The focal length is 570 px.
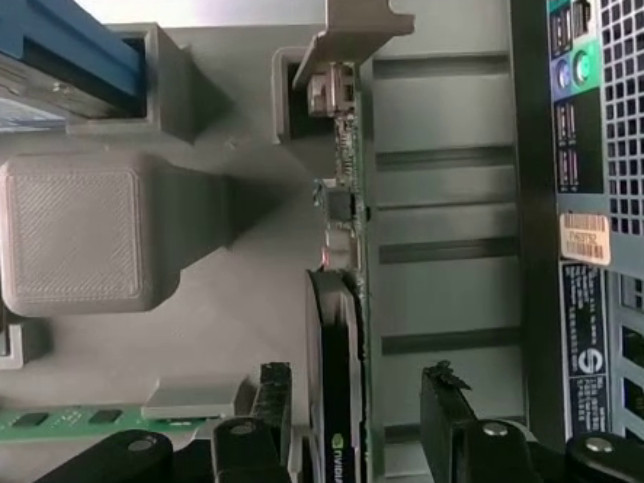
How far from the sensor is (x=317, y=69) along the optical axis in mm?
162

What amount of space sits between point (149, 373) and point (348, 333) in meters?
0.115

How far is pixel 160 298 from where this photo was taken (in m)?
0.105

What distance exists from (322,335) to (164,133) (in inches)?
3.67

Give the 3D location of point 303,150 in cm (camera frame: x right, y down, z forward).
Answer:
(-0.8, -3.8, 23.8)

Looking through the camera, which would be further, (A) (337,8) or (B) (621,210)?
(B) (621,210)

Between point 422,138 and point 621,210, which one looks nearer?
point 621,210

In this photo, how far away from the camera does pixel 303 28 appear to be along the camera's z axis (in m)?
0.234

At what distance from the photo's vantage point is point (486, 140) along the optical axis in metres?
0.243

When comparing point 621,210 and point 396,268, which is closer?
point 621,210

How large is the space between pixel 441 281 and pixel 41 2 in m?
0.183

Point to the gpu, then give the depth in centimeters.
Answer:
(337, 358), 16.8 centimeters

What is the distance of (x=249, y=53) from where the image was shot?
0.769ft

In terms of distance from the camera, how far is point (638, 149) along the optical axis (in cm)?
16.9

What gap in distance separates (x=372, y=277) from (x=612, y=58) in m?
0.124

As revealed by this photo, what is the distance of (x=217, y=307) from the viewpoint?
0.244 m

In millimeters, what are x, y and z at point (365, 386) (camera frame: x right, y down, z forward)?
(13, 42, 168)

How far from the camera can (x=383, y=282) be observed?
0.249 m
